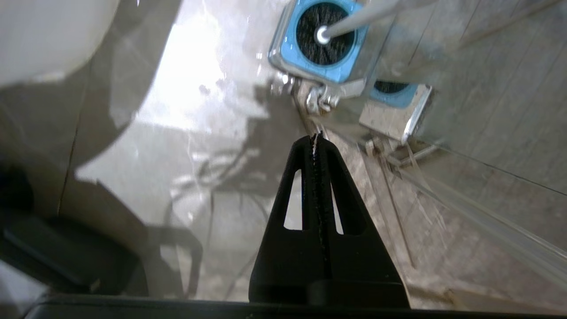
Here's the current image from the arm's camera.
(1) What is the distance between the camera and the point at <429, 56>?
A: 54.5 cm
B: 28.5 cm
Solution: A
